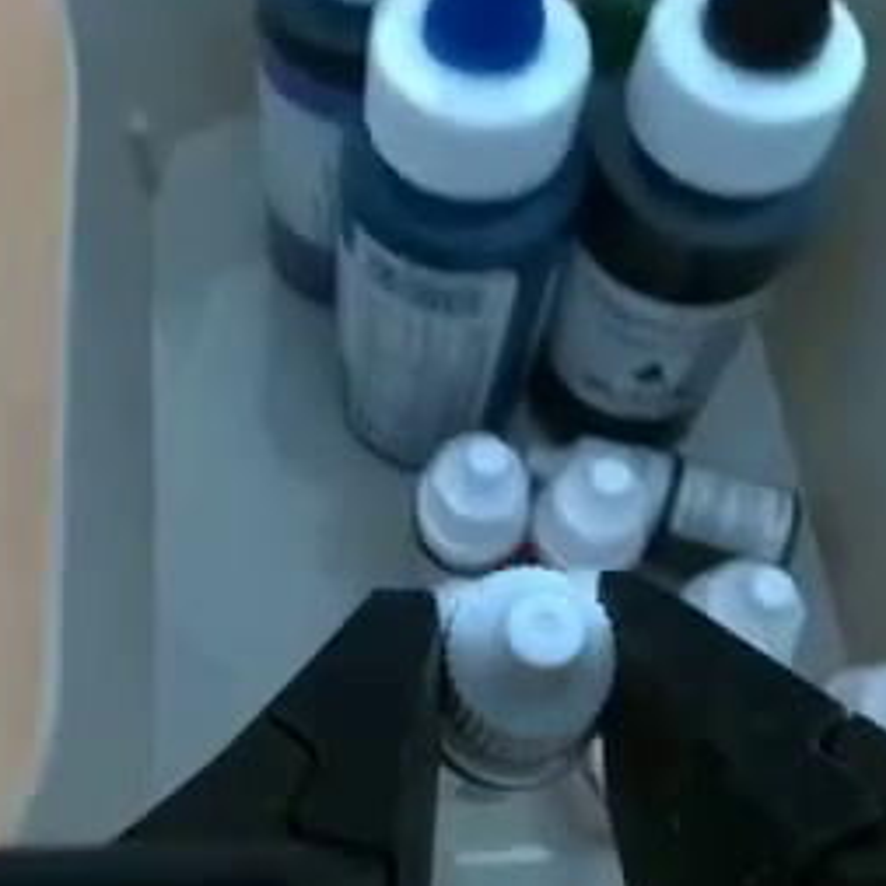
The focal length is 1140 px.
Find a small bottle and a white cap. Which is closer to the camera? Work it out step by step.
Small bottle: at (705, 204), depth ≈ 15.3 cm
White cap: at (474, 488), depth ≈ 17.6 cm
Depths: 15.3 < 17.6
Closer: small bottle
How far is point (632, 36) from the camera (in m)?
0.161
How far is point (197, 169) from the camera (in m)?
0.243
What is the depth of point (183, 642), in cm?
20.1
